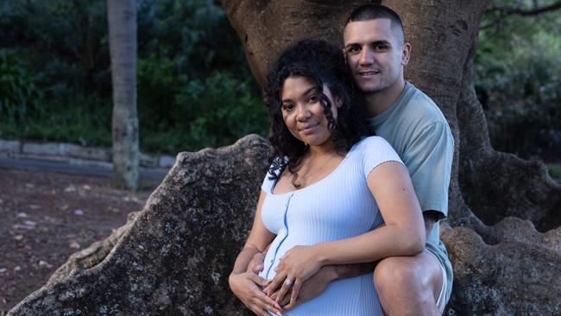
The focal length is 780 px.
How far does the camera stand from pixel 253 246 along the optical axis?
11.1 ft

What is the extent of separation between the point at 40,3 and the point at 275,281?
1296cm

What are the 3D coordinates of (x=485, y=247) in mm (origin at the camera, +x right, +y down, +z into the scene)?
(1017, 443, 3859)

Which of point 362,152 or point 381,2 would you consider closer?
point 362,152

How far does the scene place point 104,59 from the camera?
1523 cm

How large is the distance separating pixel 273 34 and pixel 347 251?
7.95 feet

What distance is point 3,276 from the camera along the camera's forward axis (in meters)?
6.14

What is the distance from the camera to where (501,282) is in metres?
3.84

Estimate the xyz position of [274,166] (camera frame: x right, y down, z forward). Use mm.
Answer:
(-24, 36, 3396)

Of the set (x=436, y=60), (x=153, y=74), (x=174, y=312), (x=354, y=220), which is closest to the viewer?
(x=354, y=220)

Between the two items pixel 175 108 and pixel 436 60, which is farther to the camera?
pixel 175 108

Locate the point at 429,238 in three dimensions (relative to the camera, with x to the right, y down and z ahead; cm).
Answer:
(62, 33, 322)

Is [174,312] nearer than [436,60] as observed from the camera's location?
Yes

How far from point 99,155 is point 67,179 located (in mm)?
2044

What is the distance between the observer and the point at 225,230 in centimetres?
394

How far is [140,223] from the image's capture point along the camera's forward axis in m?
3.81

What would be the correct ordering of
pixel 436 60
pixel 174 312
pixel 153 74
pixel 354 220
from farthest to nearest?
pixel 153 74, pixel 436 60, pixel 174 312, pixel 354 220

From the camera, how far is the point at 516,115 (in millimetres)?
15742

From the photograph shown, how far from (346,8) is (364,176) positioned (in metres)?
2.17

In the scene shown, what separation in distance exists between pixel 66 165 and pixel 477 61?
963cm

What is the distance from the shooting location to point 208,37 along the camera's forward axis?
50.1 ft

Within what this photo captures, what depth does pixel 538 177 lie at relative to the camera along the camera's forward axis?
577 centimetres

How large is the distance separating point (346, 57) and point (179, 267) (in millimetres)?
1334
